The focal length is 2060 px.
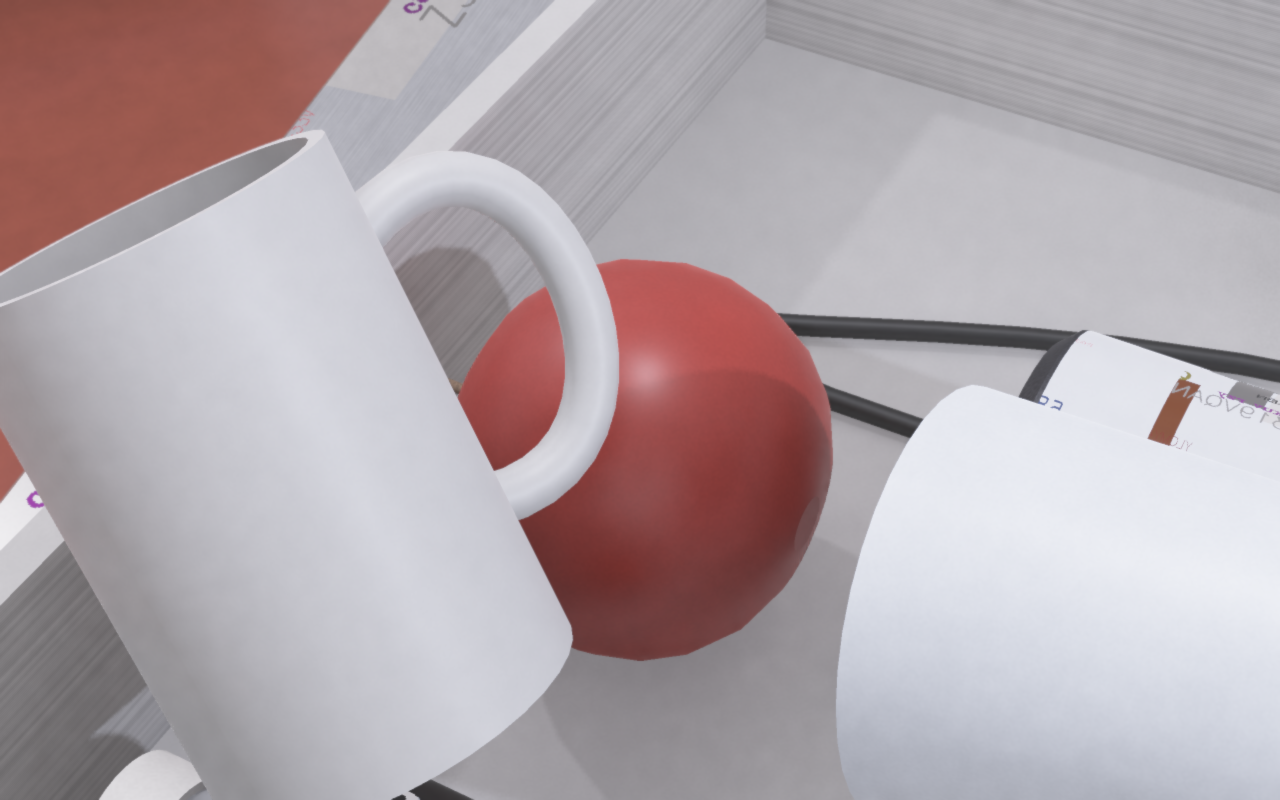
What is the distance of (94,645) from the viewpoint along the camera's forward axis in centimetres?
40.1

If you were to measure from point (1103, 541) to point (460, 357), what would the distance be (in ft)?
0.718

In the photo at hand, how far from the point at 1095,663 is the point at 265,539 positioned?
129 millimetres

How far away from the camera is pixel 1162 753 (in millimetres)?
312

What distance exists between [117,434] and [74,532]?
0.025 metres

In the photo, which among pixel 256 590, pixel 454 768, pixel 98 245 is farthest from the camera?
pixel 454 768

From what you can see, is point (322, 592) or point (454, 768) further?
point (454, 768)

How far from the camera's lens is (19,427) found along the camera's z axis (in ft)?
1.064

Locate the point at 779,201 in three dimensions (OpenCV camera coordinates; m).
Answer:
(0.038, -0.054, 0.561)

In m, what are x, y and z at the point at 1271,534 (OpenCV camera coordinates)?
(0.097, 0.021, 0.317)

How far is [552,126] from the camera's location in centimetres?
50.6

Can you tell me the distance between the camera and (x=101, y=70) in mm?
2115

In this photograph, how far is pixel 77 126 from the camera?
6.719 feet

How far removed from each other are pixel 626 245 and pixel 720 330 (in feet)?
0.482

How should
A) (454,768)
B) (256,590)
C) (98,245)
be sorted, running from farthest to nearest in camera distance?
1. (454,768)
2. (98,245)
3. (256,590)

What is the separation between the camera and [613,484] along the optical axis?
0.394m

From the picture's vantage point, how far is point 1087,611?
0.317 metres

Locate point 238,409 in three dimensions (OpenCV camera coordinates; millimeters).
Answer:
(-61, 1, 315)

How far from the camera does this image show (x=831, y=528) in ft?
1.564

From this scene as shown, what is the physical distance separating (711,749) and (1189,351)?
0.167 meters

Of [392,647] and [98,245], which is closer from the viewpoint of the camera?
[392,647]

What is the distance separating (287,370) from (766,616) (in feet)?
0.563

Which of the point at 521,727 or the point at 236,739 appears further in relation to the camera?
the point at 521,727
